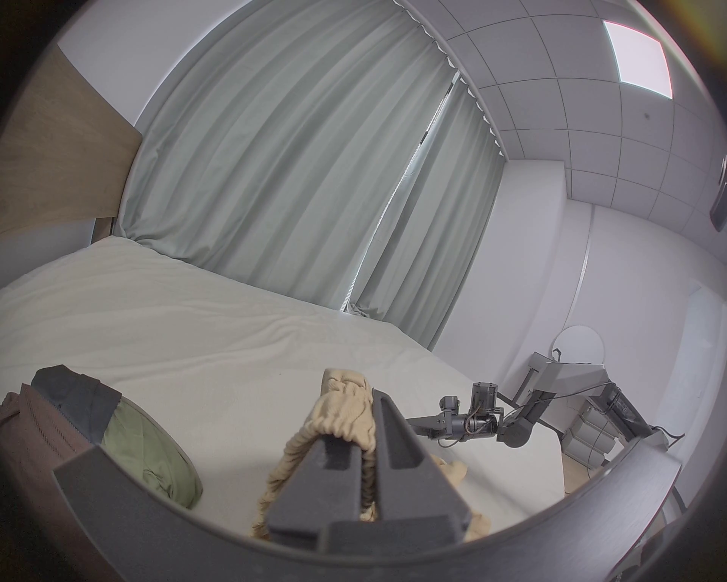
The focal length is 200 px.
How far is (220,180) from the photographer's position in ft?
2.40

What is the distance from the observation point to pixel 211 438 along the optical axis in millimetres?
197

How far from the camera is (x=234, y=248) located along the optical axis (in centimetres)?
89.0

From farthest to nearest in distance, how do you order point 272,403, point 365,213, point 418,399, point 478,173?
1. point 478,173
2. point 365,213
3. point 418,399
4. point 272,403

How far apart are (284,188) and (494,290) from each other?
2.15 metres

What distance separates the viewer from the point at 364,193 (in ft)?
3.84

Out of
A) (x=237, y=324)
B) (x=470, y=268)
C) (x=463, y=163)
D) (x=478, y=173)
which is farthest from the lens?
(x=470, y=268)

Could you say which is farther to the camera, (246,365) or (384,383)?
(384,383)

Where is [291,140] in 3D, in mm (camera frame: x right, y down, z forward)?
(-380, -803, 847)

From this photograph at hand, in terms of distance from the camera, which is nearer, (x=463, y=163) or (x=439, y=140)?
(x=439, y=140)

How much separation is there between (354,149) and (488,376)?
7.736ft

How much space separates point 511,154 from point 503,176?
358 mm

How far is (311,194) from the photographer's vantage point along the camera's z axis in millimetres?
999

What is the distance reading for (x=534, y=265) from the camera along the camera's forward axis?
5.467 ft

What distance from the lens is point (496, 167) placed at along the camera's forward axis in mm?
1877

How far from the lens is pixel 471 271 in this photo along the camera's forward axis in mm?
2085

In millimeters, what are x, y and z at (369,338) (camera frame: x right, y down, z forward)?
(36, 257, 1046)

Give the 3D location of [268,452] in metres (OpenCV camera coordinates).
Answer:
(-0.145, 0.248, 0.230)

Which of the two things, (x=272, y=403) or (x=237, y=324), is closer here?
(x=272, y=403)

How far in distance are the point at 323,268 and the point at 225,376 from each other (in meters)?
0.94

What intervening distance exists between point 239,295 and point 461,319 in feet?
6.93

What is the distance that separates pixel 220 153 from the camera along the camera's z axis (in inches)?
26.52

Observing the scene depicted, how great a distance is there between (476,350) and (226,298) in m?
2.23
